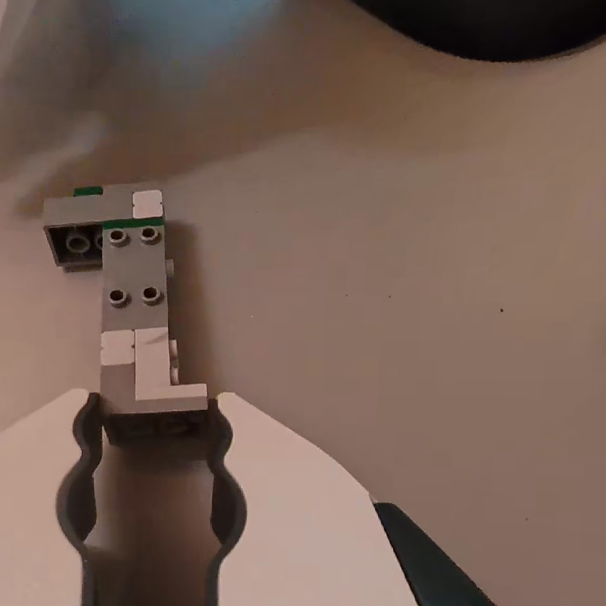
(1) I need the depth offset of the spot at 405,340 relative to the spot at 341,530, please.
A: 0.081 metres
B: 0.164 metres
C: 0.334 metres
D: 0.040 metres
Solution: A
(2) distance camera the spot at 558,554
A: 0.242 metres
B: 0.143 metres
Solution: B
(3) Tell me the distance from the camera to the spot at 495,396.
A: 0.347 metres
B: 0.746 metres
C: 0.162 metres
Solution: C
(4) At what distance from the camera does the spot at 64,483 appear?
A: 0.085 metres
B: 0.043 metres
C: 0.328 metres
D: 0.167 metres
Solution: A
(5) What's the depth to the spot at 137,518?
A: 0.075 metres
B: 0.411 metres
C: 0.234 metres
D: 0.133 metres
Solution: D
